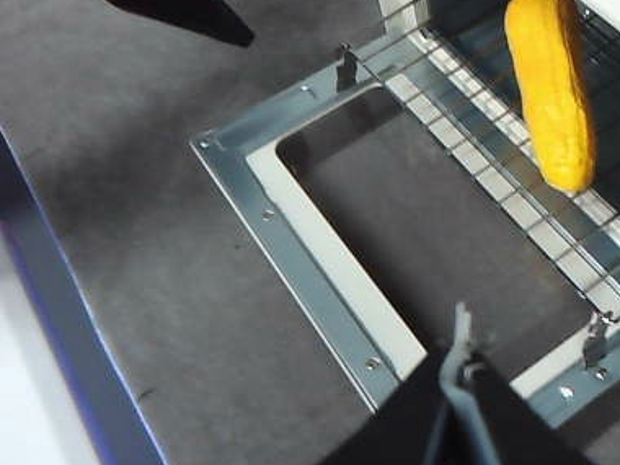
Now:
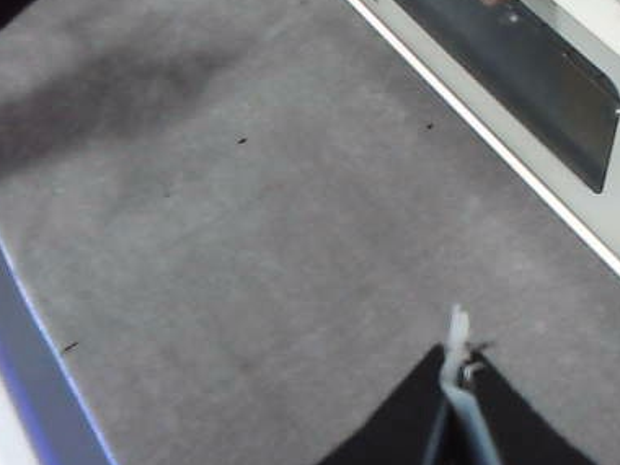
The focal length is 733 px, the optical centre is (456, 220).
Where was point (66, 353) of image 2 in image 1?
[142, 399]
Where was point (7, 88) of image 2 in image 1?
[88, 147]
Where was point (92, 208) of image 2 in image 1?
[167, 259]
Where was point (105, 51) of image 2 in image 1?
[178, 111]
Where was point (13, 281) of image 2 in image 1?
[93, 329]
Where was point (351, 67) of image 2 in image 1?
[408, 124]
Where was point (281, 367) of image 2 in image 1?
[345, 415]
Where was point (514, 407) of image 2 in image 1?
on the gripper
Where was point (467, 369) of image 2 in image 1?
on the gripper
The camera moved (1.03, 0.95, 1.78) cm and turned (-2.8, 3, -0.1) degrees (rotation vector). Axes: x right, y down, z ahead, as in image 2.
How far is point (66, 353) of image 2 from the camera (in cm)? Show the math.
In image 1: (142, 399)
Lens distortion: small
Corrected for the turn = (142, 399) rotated by (2.8, -3, 0.1) degrees = (99, 365)
Parallax in x = 99 - 66 = 33 px
Pixels from centre = 99 - 456 = -357 px
Depth = (focal length * move right - pixels from centre * move ahead) / parallax = (733 * 1.03 - (-357) * 1.78) / 33 = (754.99 - (-635.46)) / 33 = 1390.45 / 33 = 42.1 cm
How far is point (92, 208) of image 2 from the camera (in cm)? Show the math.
In image 1: (167, 259)
Lens distortion: small
Corrected for the turn = (167, 259) rotated by (2.8, -3, 0.1) degrees = (122, 223)
Parallax in x = 122 - 92 = 30 px
Pixels from centre = 122 - 456 = -334 px
Depth = (focal length * move right - pixels from centre * move ahead) / parallax = (733 * 1.03 - (-334) * 1.78) / 30 = (754.99 - (-594.52)) / 30 = 1349.51 / 30 = 45.0 cm
